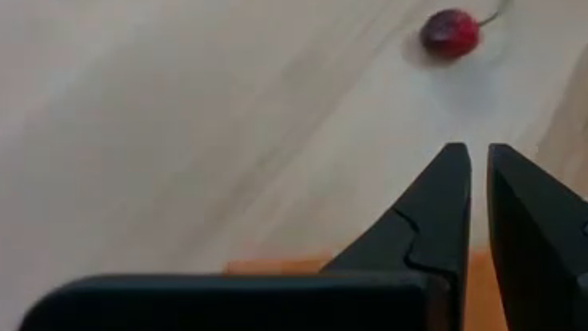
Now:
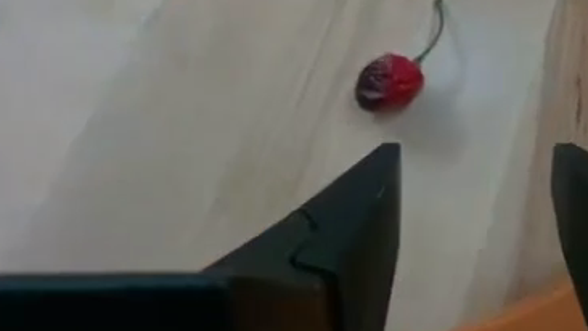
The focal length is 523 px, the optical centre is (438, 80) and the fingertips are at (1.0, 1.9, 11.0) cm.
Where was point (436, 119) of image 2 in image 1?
[475, 80]
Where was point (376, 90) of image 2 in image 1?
[442, 34]
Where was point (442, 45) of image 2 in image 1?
[499, 22]
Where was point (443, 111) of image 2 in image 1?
[483, 76]
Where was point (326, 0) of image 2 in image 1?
out of view
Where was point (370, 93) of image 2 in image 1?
[436, 35]
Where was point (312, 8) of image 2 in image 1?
out of view
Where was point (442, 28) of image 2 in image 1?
[503, 8]
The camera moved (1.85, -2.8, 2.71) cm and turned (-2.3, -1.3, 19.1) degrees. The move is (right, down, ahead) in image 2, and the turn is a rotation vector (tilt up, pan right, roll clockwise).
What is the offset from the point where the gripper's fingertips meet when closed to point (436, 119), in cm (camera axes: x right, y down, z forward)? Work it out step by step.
In image 1: (475, 80)
Lens distortion: small
Corrected for the turn = (475, 80) rotated by (2.3, 1.3, -19.1) degrees = (481, 45)
Shift in y = 45 - 119 = -74 px
Pixels from centre = 45 - 80 = -35 px
Depth = (focal length * move down - pixels from centre * move ahead) / shift = (523 * (-2.8) - (-35) * 2.71) / (-74) = (-1464.4 - (-94.85)) / (-74) = -1369.55 / (-74) = 18.5 cm
Right of the camera = (x - centre x) * depth / focal length = (436 - 438) * 18.5 / 523 = -0.1 cm
Down from the camera = (y - centre y) * depth / focal length = (119 - 80) * 18.5 / 523 = 1.4 cm
From the fingertips = (right, down, depth) - fingertips = (-0.1, 1.4, 18.5) - (1.0, 1.9, 11.0) = (-1.1, -0.5, 7.5) cm
Would the fingertips close on that exact spot? no
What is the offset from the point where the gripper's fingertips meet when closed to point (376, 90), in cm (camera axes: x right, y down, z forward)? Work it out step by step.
In image 1: (442, 34)
Lens distortion: small
Corrected for the turn = (442, 34) rotated by (2.3, 1.3, -19.1) degrees = (435, 12)
Shift in y = 12 - 90 = -78 px
Pixels from centre = 12 - 80 = -68 px
Depth = (focal length * move down - pixels from centre * move ahead) / shift = (523 * (-2.8) - (-68) * 2.71) / (-78) = (-1464.4 - (-184.28)) / (-78) = -1280.12 / (-78) = 16.4 cm
Right of the camera = (x - centre x) * depth / focal length = (376 - 438) * 16.4 / 523 = -1.9 cm
Down from the camera = (y - centre y) * depth / focal length = (90 - 80) * 16.4 / 523 = 0.3 cm
From the fingertips = (right, down, depth) - fingertips = (-1.9, 0.3, 16.4) - (1.0, 1.9, 11.0) = (-2.9, -1.6, 5.4) cm
Would the fingertips close on that exact spot? no
